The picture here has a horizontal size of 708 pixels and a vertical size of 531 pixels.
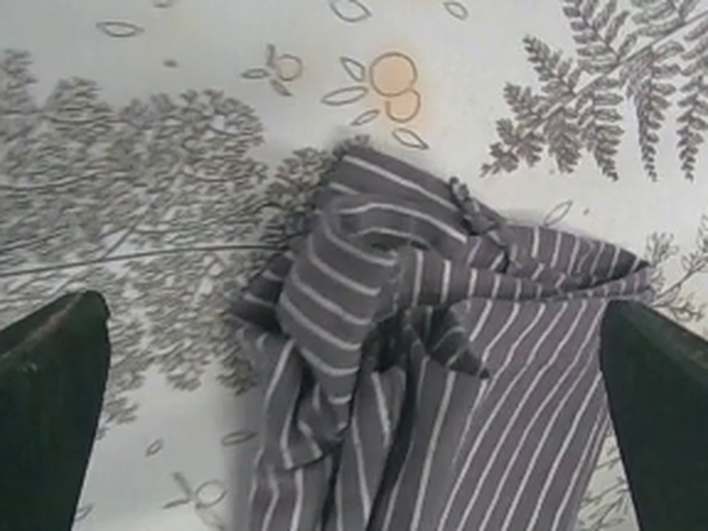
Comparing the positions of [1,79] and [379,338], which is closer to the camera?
[1,79]

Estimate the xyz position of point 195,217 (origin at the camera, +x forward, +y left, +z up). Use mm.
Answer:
(202, 33, 10)

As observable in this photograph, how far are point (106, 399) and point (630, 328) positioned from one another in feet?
0.388

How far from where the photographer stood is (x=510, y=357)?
233 millimetres

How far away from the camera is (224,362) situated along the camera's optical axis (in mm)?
217

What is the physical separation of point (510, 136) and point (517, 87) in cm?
1.2

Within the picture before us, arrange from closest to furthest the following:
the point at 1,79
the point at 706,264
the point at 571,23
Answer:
the point at 1,79 → the point at 571,23 → the point at 706,264

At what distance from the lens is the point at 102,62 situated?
183mm

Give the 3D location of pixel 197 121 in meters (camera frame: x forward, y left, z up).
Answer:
(0.195, 0.032, 0.029)

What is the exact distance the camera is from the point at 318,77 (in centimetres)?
20.2

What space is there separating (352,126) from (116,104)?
5.1 cm

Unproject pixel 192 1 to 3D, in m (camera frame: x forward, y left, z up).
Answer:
(0.186, 0.032, 0.052)

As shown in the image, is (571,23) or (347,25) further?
(571,23)

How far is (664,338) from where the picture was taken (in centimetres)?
12.4

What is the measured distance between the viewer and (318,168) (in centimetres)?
21.0

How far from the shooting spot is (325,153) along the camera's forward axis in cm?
20.9

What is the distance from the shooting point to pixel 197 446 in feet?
0.727

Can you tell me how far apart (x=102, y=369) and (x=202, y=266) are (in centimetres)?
5.8

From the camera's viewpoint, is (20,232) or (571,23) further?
(571,23)

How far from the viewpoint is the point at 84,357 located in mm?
140

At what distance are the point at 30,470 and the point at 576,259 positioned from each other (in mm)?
161

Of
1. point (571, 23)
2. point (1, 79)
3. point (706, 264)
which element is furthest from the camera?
point (706, 264)

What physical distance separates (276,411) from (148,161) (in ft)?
0.199
